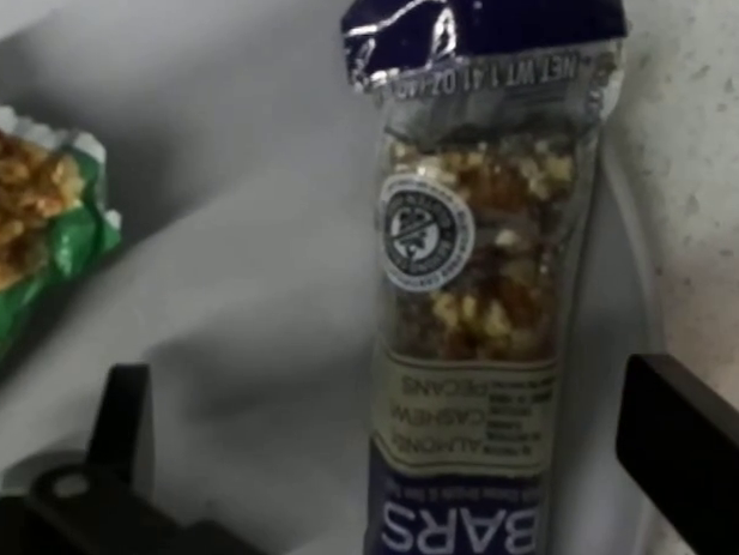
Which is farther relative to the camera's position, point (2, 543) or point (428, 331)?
point (428, 331)

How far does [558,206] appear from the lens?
156mm

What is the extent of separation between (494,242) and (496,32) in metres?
0.034

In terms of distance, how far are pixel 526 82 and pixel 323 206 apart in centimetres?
4.3

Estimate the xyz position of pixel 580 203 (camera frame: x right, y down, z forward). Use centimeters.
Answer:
(3.6, -1.3, 16.0)

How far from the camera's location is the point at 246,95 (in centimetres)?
16.0

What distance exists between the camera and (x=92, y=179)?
0.451ft

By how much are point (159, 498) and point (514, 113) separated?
103 millimetres

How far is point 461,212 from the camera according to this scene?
0.153 m

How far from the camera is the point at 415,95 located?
151 mm

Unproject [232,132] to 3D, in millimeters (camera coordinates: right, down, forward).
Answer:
(-25, -27, 162)

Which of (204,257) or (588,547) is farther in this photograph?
(588,547)

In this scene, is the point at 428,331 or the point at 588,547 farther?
the point at 588,547

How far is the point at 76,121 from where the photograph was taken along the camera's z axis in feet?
0.505

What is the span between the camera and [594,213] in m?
0.175

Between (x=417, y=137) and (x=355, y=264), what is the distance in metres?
0.033

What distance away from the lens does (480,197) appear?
15.2 cm

